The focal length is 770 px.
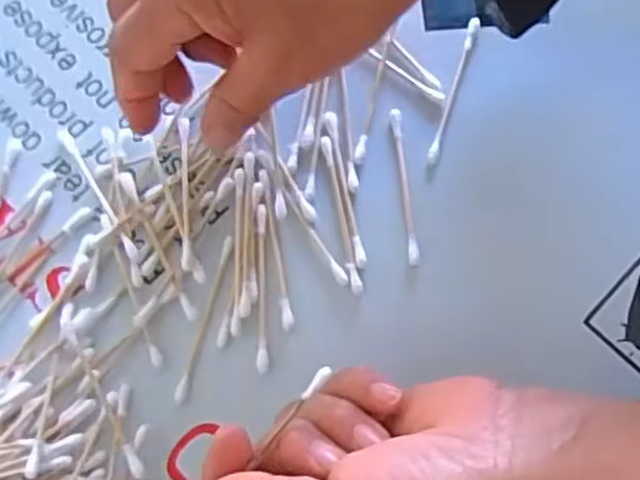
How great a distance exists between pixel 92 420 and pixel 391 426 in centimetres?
13.1

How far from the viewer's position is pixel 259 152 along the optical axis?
1.155 ft

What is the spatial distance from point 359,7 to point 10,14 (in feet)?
0.66

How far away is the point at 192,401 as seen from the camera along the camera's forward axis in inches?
12.96

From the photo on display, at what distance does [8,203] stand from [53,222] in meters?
0.03

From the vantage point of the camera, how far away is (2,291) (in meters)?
0.35

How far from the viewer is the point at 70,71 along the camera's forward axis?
377 millimetres

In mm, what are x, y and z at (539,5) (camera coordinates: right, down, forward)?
(93, -99, 313)

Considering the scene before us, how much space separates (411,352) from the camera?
0.32 meters

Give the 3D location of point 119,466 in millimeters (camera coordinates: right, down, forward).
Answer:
(-80, 92, 328)

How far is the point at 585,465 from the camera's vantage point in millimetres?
234

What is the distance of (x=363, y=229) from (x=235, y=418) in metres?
0.10

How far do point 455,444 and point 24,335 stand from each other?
204 millimetres

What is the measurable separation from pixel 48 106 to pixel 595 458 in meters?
0.28

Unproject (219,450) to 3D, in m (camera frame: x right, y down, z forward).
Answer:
(-0.033, 0.071, 0.269)

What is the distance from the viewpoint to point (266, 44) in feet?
0.89

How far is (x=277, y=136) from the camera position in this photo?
0.35 metres

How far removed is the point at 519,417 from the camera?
248 millimetres
